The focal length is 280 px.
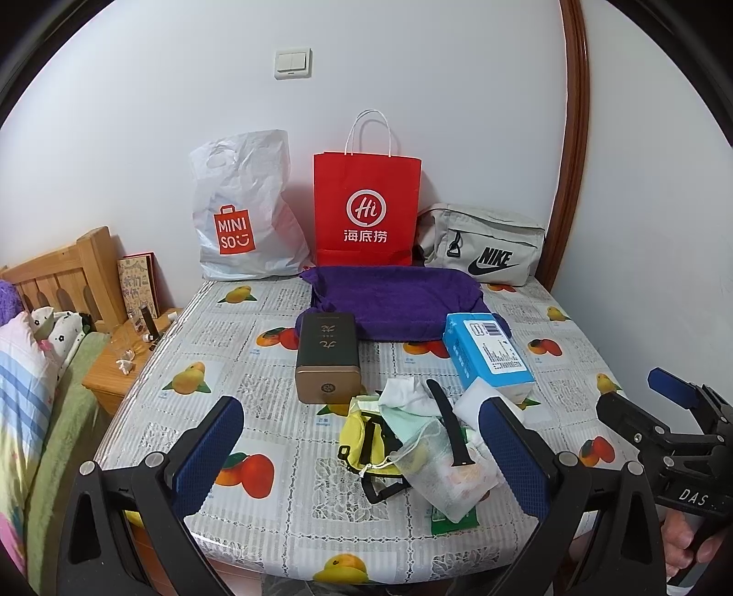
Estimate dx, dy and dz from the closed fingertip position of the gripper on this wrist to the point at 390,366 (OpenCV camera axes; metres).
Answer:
(0.043, 0.039, 0.293)

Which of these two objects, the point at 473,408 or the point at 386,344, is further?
the point at 386,344

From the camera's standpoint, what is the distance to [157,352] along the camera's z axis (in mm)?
399

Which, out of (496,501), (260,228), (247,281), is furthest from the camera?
(247,281)

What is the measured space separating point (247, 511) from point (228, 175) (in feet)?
1.774

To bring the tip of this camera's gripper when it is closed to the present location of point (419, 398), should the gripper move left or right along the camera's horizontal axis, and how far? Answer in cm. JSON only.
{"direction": "right", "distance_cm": 6.7}

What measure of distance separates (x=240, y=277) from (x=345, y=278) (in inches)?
9.37

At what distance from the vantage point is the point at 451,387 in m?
0.394

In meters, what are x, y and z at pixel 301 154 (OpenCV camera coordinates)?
(-0.149, -0.405, 0.601)

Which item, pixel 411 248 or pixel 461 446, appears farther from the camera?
pixel 411 248

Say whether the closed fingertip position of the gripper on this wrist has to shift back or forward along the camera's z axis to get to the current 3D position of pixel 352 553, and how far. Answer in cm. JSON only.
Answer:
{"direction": "forward", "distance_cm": 7.3}

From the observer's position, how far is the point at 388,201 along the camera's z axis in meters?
0.567

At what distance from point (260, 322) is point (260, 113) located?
20.35 inches

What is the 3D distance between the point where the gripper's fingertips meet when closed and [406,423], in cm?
19.1

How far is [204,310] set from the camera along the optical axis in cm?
50.6

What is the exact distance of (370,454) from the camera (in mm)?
274

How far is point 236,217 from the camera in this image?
0.488 m

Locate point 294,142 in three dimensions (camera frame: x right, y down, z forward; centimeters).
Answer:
(-16.5, -43.3, 58.2)

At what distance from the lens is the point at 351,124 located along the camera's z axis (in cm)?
56.6

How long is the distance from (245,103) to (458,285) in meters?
0.690

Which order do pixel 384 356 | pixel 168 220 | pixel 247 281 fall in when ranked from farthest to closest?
pixel 168 220 > pixel 247 281 > pixel 384 356

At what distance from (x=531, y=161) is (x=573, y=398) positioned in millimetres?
656

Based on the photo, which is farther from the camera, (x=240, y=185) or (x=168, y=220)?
(x=168, y=220)

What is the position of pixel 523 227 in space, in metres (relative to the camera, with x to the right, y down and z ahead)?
(0.413, -0.232, 0.609)

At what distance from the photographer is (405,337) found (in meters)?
0.455

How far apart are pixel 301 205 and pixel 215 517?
68.6 centimetres

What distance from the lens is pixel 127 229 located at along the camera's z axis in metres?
0.640
